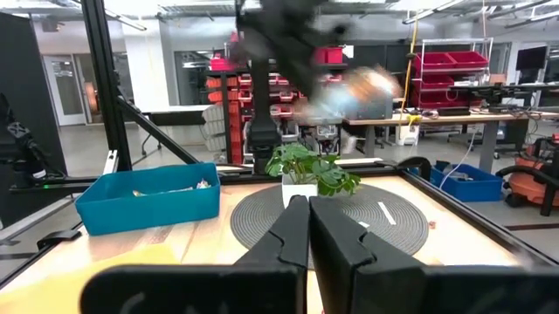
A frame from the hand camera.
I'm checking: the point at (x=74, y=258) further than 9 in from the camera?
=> yes
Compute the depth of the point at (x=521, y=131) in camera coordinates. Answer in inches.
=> 128.9 in
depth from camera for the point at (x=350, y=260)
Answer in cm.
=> 6.2 cm
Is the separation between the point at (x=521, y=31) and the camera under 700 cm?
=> yes
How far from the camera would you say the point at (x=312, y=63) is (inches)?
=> 14.1 in
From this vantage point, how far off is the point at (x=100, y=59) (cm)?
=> 63.8 cm
